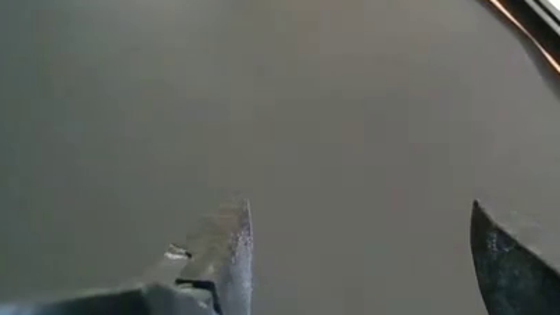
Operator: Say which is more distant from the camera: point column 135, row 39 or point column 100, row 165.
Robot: point column 135, row 39
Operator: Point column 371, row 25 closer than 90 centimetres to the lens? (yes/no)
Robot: yes
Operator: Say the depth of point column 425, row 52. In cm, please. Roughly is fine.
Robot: 34 centimetres
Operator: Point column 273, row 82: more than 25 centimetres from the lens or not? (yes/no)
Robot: yes
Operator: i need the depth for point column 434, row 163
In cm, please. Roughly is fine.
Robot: 29 centimetres
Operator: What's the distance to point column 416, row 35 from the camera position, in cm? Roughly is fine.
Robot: 35 centimetres
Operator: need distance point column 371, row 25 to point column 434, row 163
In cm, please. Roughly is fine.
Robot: 13 centimetres
